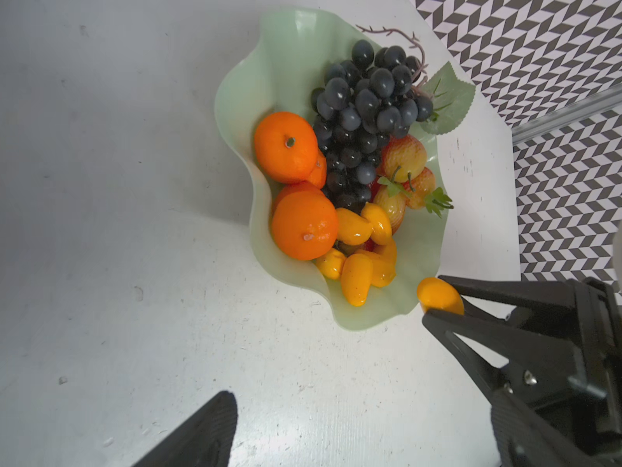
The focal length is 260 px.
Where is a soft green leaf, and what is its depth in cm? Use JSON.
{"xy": [452, 93], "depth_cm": 22.9}
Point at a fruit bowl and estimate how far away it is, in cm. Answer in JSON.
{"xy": [307, 39], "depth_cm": 18.6}
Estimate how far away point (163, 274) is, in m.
0.16
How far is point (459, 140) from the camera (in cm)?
47.2
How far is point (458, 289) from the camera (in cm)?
18.5
